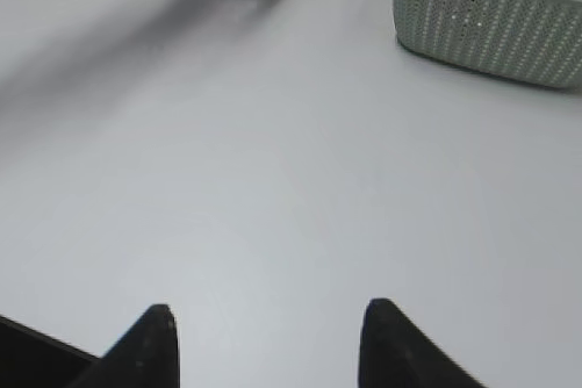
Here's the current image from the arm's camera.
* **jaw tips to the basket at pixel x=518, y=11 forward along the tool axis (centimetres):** 34.8
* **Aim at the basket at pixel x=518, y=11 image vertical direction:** up
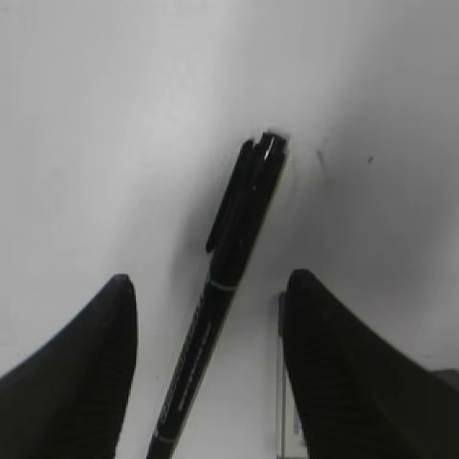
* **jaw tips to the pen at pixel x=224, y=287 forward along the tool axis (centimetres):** 1.6
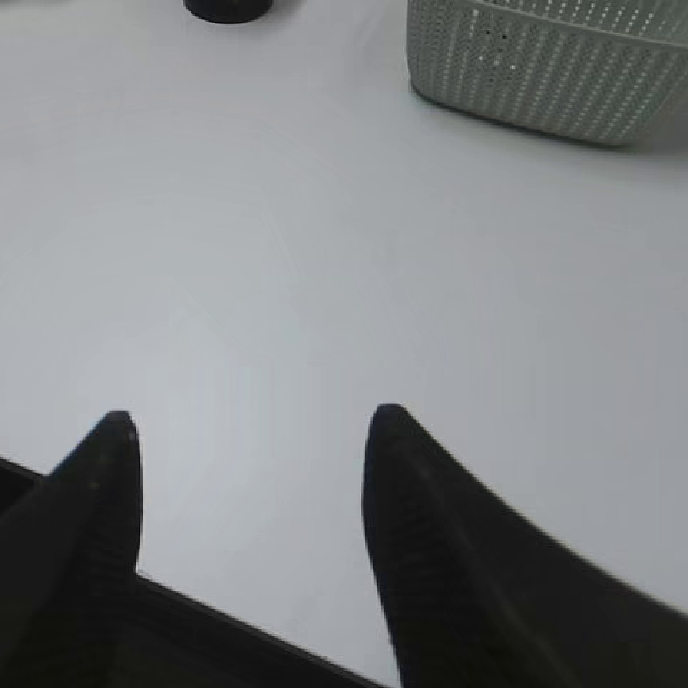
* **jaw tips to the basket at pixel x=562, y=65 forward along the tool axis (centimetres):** 35.3
